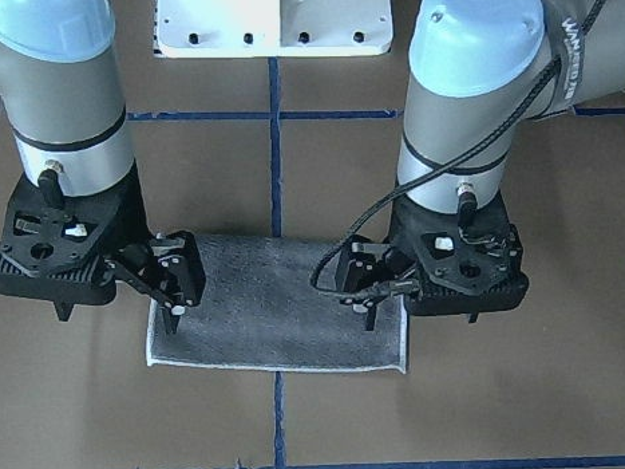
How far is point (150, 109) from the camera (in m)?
0.999
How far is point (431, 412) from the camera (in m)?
0.862
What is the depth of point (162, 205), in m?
0.946
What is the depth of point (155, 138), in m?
0.974
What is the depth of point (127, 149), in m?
0.623
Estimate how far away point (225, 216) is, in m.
0.939
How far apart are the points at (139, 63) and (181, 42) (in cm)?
5.1
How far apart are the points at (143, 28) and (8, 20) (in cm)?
54.8
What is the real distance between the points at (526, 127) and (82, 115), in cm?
57.2
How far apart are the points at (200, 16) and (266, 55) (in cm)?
8.6
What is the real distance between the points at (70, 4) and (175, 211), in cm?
42.4
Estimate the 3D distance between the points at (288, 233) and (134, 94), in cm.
24.6
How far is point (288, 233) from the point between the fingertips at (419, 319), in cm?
18.9
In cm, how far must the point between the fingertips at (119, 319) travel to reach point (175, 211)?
19.9
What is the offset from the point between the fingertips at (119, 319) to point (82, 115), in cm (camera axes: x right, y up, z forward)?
2.7, 11.7, -20.7
